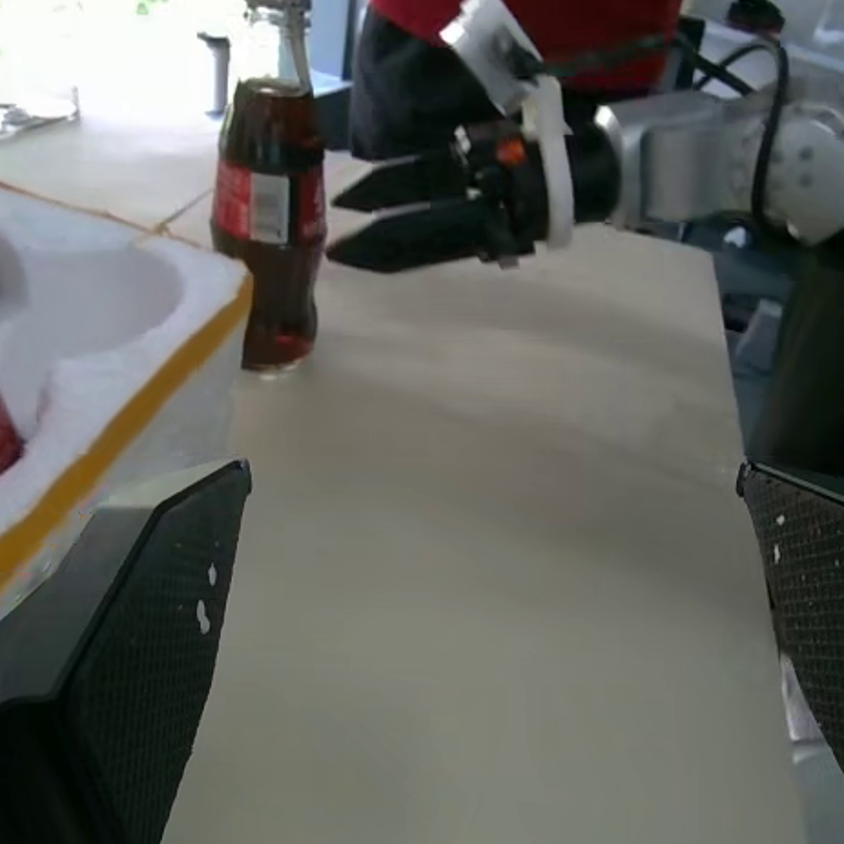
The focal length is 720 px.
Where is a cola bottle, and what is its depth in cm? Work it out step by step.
Location: (270, 175)
Endpoints: (217, 180), (321, 180)
Size in pixels = 321 - 217 = 104 px
Actual size ≈ 5.1 cm
Distance = focal length · actual size / size in pixels = 720 · 5.1 / 104 = 35.3 cm
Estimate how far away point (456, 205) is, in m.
0.346
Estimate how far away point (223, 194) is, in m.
0.344
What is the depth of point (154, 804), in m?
0.069
